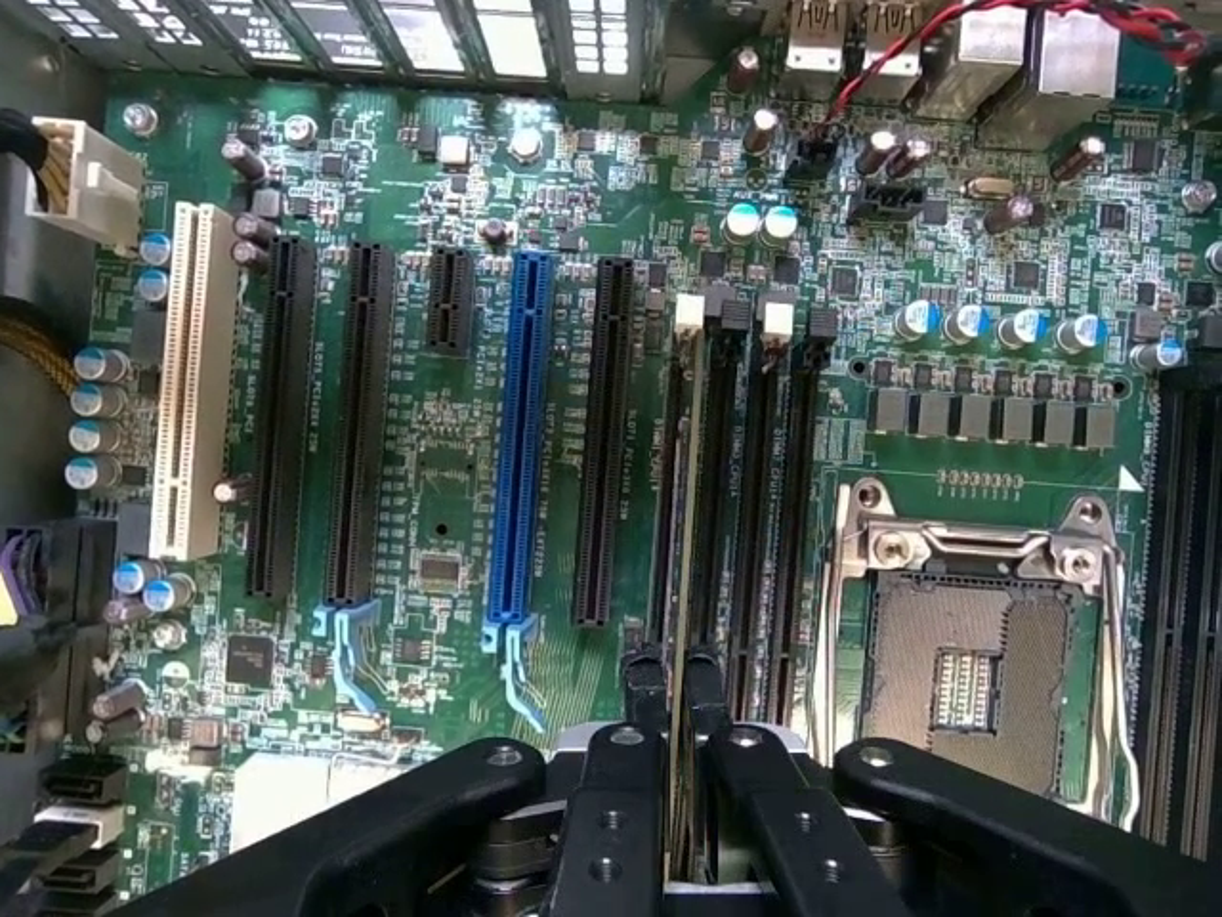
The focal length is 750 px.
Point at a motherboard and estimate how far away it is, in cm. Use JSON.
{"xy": [569, 386], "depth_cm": 19.1}
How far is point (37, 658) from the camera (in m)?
0.139
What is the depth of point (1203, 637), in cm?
18.3
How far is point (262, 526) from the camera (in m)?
0.184
